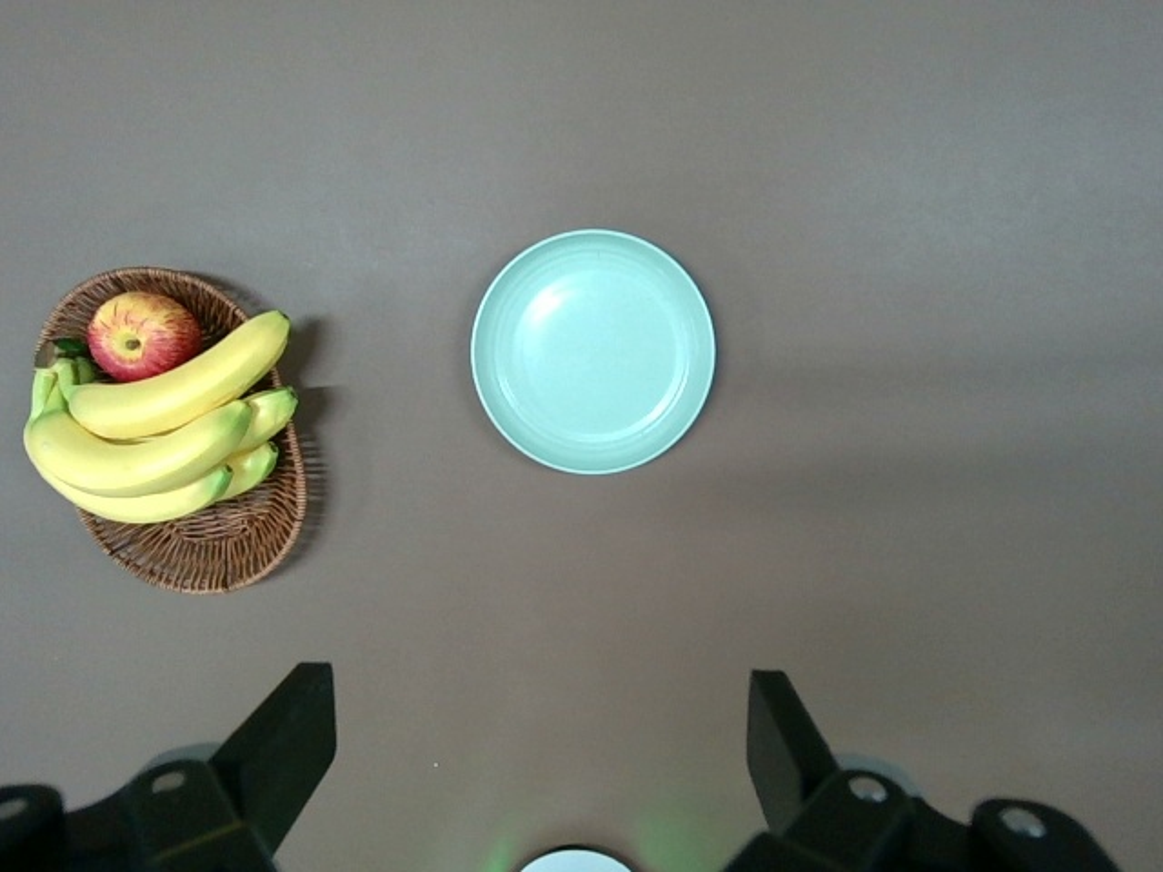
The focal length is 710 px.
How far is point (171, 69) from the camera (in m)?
0.556
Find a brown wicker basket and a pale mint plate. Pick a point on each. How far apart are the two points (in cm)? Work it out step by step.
Brown wicker basket: at (202, 554), depth ≈ 62.6 cm
Pale mint plate: at (595, 351), depth ≈ 59.1 cm
Gap across the image ≈ 39.2 cm
Depth gap = 62.6 - 59.1 = 3.5 cm
Straight-line distance = √(gap across the image² + depth gap²) = √(39.2² + 3.5²) = 39.4 cm
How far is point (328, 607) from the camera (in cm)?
64.8
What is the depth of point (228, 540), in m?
0.627
